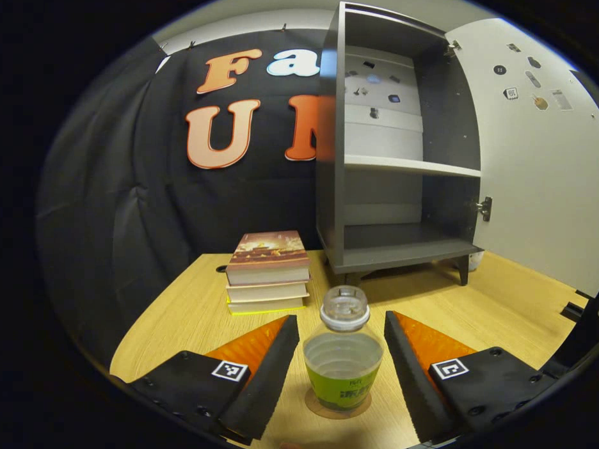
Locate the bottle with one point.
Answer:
[342,357]

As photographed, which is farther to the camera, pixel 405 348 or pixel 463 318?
pixel 463 318

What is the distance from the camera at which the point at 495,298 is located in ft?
0.993

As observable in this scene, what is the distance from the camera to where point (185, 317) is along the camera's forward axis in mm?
375

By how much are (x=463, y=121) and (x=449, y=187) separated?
0.748 feet

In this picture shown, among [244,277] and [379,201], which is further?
[379,201]

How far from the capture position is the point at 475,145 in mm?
324

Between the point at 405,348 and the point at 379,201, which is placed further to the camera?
the point at 379,201

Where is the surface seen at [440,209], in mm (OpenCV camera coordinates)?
(417, -52, 503)

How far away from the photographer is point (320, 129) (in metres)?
0.515

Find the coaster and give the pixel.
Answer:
[330, 414]

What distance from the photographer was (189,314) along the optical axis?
0.389 metres

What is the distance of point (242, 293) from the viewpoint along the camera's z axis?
0.404 m

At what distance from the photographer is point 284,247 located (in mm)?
501

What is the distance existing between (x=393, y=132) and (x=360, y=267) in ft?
1.703

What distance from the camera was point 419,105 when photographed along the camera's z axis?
1.748 ft

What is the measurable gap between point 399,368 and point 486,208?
0.455m

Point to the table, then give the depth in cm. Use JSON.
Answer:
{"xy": [187, 319], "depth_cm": 36.9}

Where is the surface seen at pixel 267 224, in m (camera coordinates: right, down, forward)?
(-0.134, -0.001, 0.834)

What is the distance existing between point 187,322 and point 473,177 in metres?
0.776
